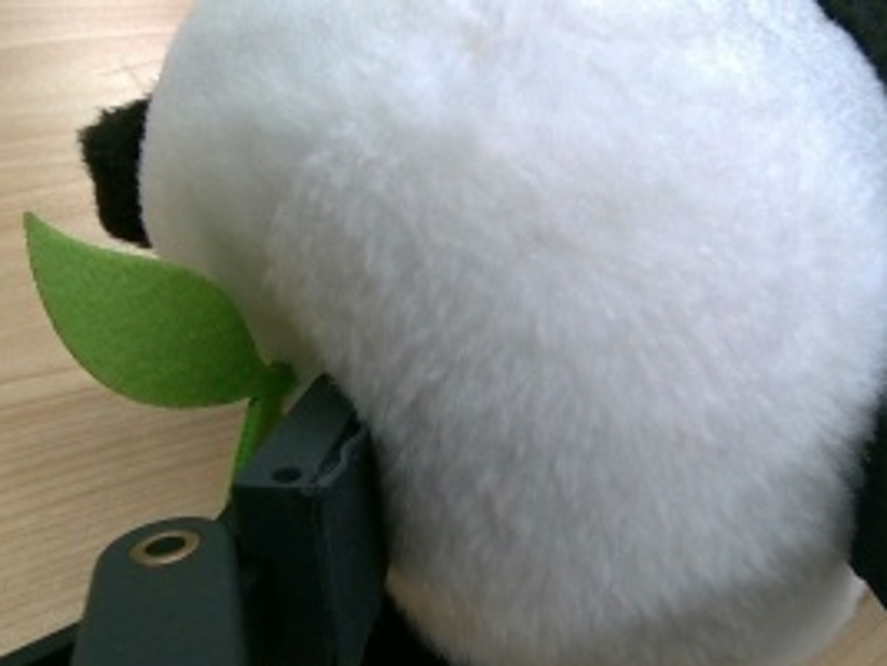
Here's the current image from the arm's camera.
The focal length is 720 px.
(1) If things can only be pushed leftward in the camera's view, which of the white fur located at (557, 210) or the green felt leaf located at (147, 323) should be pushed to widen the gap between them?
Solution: The green felt leaf.
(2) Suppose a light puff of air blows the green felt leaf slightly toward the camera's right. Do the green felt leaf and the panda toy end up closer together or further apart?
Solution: Closer together.
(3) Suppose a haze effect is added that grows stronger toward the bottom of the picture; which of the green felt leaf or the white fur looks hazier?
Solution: The green felt leaf.
